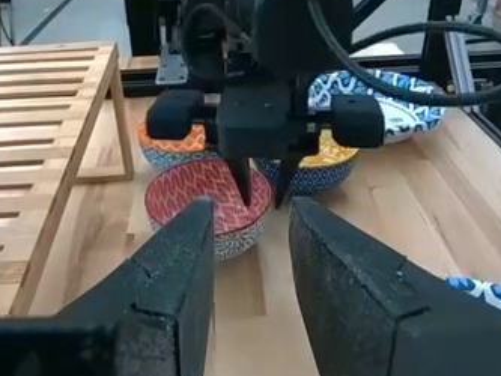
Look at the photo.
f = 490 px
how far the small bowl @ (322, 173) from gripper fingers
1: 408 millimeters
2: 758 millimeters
1
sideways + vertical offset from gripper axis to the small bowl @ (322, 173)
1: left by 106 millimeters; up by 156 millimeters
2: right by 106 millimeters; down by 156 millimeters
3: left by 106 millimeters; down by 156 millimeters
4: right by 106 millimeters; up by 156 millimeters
2
